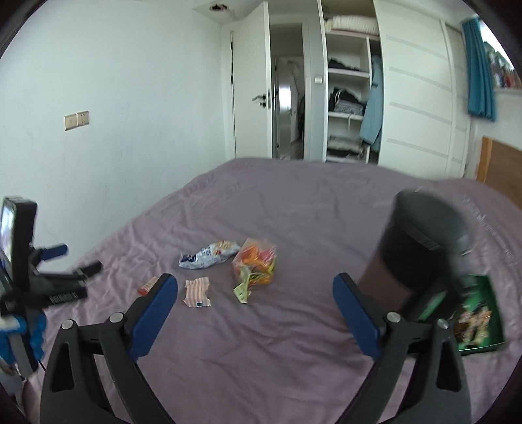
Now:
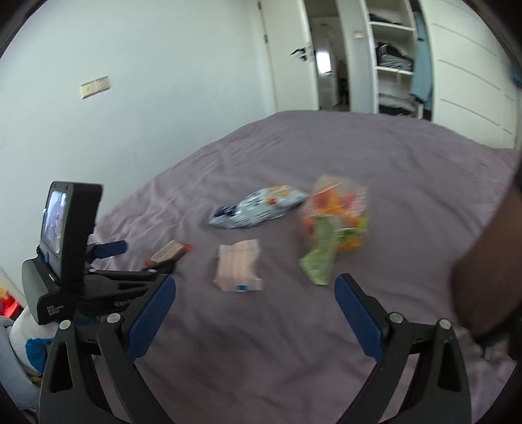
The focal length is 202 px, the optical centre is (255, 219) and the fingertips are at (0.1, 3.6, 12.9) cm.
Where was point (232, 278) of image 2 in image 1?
[194, 299]
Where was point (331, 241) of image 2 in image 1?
[247, 279]
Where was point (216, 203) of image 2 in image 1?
[182, 251]
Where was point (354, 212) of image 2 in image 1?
[265, 262]
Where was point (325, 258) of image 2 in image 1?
[245, 288]
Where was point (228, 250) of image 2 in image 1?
[190, 283]
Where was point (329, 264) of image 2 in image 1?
[247, 292]
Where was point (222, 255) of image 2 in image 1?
[187, 286]
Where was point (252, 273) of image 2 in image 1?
[205, 296]
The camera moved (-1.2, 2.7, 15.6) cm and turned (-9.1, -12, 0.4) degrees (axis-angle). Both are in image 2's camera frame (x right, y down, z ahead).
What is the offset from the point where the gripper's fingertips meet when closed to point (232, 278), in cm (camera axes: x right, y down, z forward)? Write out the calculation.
Same point in image 1: (194, 299)
Lens distortion: too large to triangulate
Depth by eye: about 18.5 cm
Right of the camera: about -2.2 cm
Down from the camera: about 5.7 cm
From the fingertips = (right, down, depth) - fingertips = (-2.2, 5.7, 18.5) - (0.1, 3.6, 12.9) = (-2.3, 2.1, 5.6) cm
If I closed now, would that point be between the fingertips? no
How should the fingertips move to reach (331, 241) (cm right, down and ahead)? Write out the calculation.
Same point in image 1: (247, 279)
Lens distortion: too large to triangulate
Depth by eye: about 16.1 cm
Right of the camera: about 6.5 cm
Down from the camera: about 1.9 cm
From the fingertips = (right, down, depth) - fingertips = (6.5, 1.9, 16.1) - (0.1, 3.6, 12.9) = (6.4, -1.7, 3.2) cm
If I closed now, would that point be between the fingertips? no
